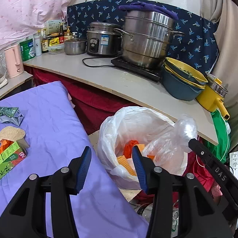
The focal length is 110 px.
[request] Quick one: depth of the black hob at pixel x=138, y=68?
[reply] Approximately 51.9cm
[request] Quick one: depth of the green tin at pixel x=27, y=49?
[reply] Approximately 54.6cm
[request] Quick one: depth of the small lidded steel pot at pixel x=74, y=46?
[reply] Approximately 64.5cm
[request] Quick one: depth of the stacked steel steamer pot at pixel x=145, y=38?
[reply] Approximately 41.1cm
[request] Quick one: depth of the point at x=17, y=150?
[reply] Approximately 18.0cm
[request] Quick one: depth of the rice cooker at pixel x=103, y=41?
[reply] Approximately 60.0cm
